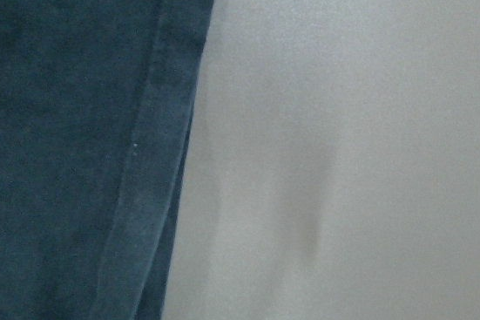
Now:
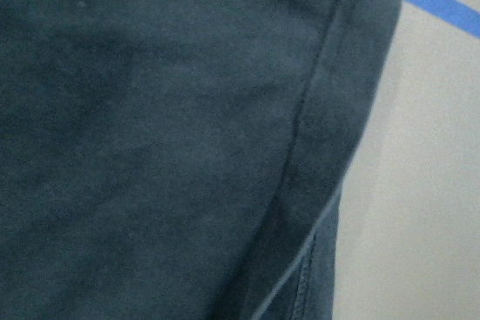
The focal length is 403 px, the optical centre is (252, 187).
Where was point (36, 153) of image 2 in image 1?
out of view
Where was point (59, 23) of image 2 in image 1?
out of view
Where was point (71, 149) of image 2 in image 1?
out of view
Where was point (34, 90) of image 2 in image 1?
out of view
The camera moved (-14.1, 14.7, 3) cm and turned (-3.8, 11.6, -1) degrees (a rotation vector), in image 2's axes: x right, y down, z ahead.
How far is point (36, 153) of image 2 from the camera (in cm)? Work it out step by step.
In image 1: out of view, so can't triangulate
Estimated depth ≈ 11.6 cm
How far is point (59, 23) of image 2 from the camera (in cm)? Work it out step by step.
In image 1: out of view, so can't triangulate
Estimated depth ≈ 11.1 cm
